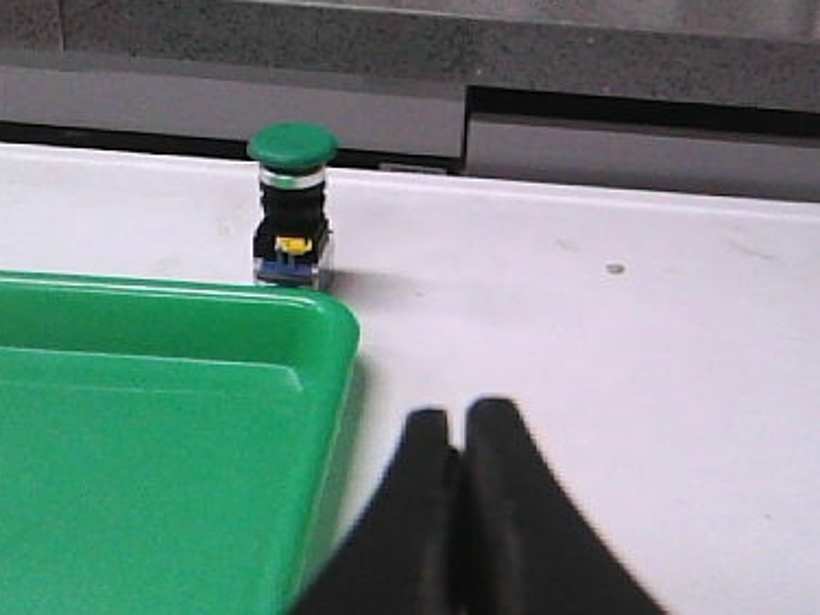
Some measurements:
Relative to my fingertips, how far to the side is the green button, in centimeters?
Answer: Approximately 7.5 cm to the left.
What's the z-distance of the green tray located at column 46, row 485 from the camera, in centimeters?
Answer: The depth is 37.6 cm.
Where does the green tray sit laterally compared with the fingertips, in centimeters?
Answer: Close to 14.5 cm to the left.
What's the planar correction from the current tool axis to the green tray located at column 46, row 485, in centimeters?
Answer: Move 14.5 cm to the left and 15.6 cm down.
